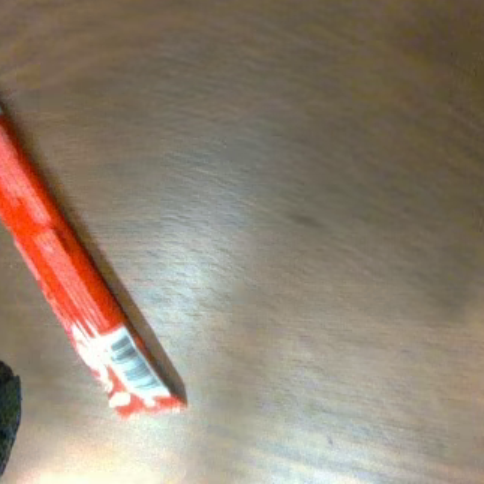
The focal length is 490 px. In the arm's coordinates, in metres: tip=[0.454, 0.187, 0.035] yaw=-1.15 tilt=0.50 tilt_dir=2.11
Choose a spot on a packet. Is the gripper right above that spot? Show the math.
Packet: pixel (33, 237)
Where the gripper would land: (328, 281)
Error right in the picture ≈ -0.106 m
Error up in the picture ≈ -0.013 m (measured in the arm's xy plane; from this camera angle, the point appears above the landing spot)
Picture right, in the arm's axes = (cos(yaw), sin(yaw)) = (cos(-1.15), sin(-1.15)) = (0.408, -0.913)
Picture up, in the arm's axes = (-sin(yaw), cos(yaw)) = (0.913, 0.408)
Move = error right × picture right + error up × picture up = -0.106 × (0.408, -0.913) + (-0.013) × (0.913, 0.408) = (-0.055, 0.091) m
Target = tip + move = (0.454, 0.187) + (-0.055, 0.091) = (0.399, 0.278) m
Distance to move = √((-0.055)² + 0.091²) = 0.106 m
Lined up (within 0.02 m)? 0.106 ≥ 0.02, so no
